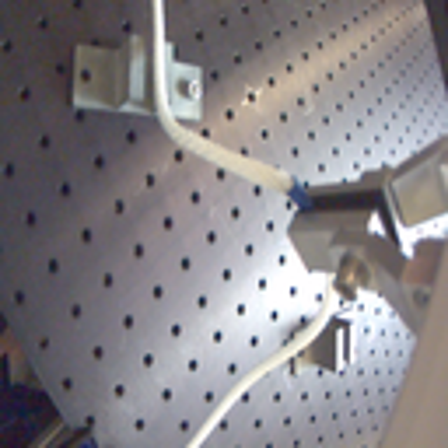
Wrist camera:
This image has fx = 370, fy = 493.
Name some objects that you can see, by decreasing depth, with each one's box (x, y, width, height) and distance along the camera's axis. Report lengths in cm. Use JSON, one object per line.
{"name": "silver metal bracket", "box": [290, 315, 67, 59], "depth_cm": 30.3}
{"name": "silver metal bracket", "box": [74, 35, 129, 87], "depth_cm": 20.5}

